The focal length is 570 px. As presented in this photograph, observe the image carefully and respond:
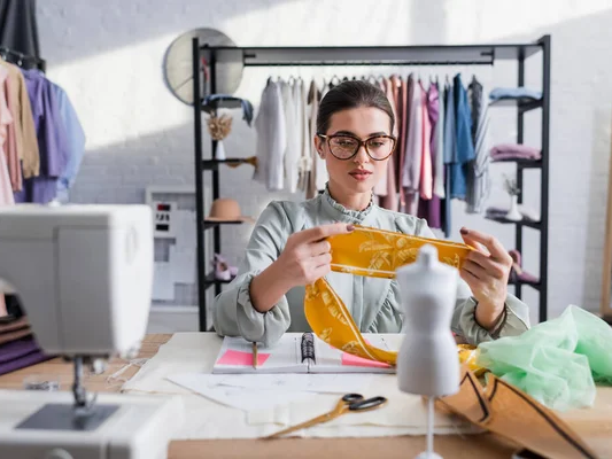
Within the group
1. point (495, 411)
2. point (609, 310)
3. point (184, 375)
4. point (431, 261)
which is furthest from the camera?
point (609, 310)

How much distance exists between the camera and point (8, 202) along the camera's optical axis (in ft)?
10.7

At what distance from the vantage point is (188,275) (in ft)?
15.0

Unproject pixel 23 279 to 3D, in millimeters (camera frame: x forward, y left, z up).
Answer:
(875, 431, -76)

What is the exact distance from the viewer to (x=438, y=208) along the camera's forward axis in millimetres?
3808

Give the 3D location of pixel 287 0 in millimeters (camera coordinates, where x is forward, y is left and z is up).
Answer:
(4419, 142, 1770)

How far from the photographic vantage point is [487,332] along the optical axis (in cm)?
145

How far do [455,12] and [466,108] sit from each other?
3.69 ft

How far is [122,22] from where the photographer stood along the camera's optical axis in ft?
14.8

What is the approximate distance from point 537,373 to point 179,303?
3822 millimetres

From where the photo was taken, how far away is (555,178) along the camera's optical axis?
4.46 meters

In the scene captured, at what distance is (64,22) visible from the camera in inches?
178

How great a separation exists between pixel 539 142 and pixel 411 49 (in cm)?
150

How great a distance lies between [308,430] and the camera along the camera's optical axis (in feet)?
3.14

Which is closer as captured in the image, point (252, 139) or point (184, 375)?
point (184, 375)

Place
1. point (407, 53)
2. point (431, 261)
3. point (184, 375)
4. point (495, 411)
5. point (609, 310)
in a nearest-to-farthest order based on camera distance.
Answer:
point (431, 261) < point (495, 411) < point (184, 375) < point (407, 53) < point (609, 310)

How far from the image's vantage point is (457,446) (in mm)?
918

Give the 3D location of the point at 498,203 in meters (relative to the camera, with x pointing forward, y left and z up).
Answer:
(3.90, -1.32, 0.18)

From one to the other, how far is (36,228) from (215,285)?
336 centimetres

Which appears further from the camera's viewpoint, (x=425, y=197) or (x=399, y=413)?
(x=425, y=197)

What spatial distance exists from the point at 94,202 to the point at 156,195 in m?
0.53

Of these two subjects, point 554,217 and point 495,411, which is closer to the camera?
point 495,411

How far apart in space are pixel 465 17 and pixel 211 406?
411 cm
